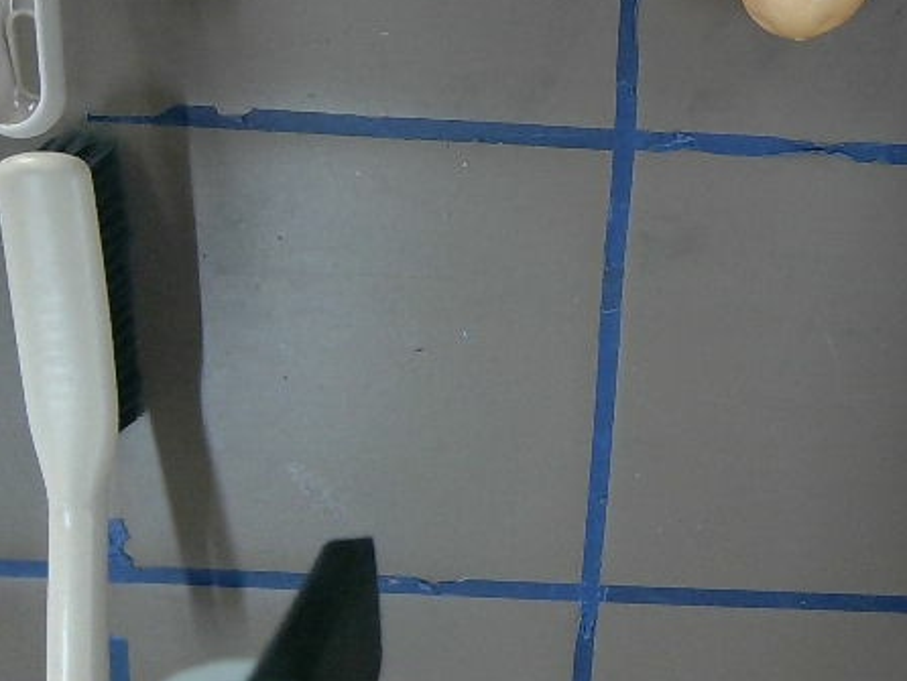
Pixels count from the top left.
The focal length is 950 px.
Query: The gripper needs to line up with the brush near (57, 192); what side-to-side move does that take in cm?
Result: About 23.3 cm to the left.
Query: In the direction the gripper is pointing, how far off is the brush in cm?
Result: 23.7 cm ahead.
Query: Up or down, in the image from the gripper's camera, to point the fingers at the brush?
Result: That's a move up.
